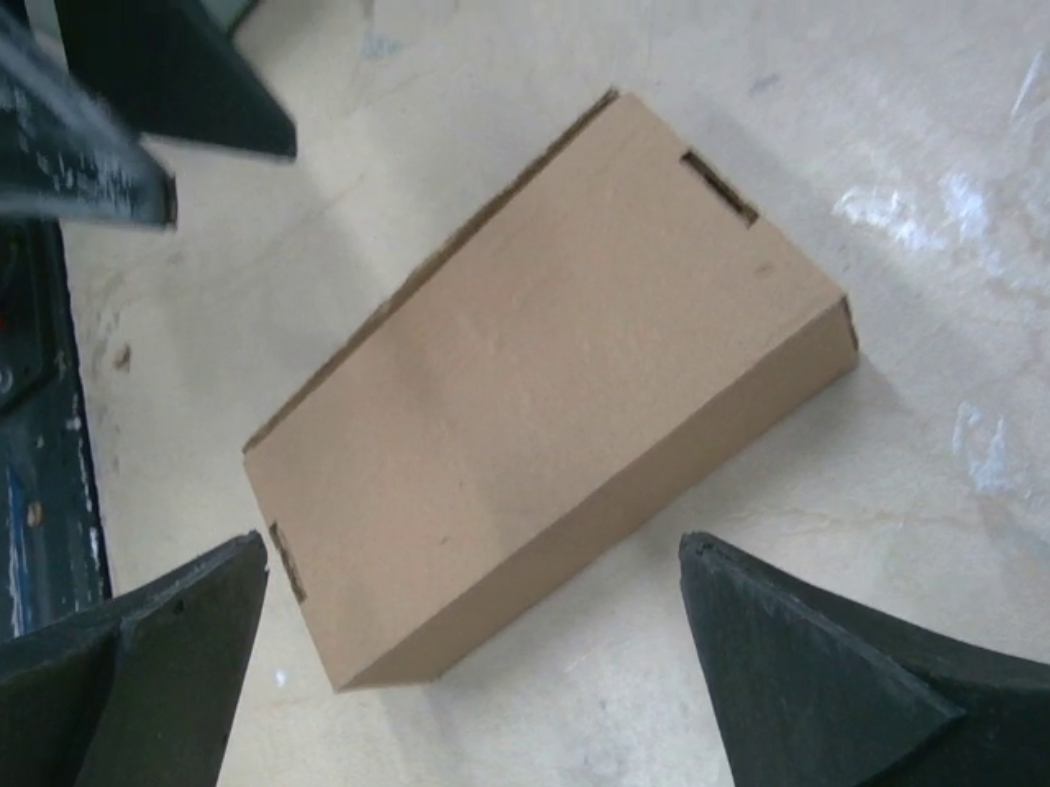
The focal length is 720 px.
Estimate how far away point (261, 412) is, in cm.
33.1
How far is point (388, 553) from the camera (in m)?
0.22
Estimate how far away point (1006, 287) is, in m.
0.20
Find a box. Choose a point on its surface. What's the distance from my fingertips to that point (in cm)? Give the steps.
Where the fingertips would meet: pixel (473, 529), depth ≈ 14.8 cm
Box: pixel (616, 327), depth ≈ 19.5 cm
Ahead = object depth - fingertip depth = 19.5 - 14.8 = 4.7 cm
Right of the fingertips ≈ 3.8 cm
Down from the fingertips ≈ -4.7 cm
Total distance = √(ahead² + right² + down²) = √(4.7² + 3.8² + (-4.7)²) = 7.7 cm
